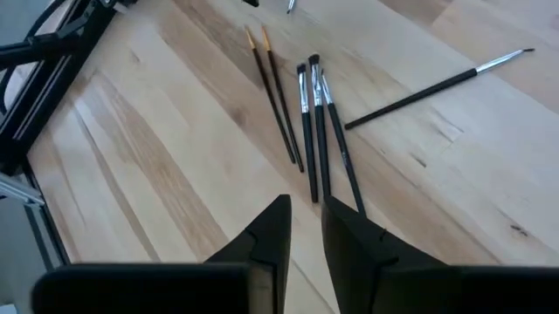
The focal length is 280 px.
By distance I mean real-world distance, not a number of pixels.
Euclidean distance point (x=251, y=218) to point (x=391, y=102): 169 mm.
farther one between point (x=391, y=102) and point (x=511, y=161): Point (x=391, y=102).
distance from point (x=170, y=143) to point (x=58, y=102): 267 mm.
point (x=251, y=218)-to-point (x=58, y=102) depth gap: 174 mm.
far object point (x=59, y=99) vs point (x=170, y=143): Point (x=59, y=99).
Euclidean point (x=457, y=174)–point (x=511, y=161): 35 mm.
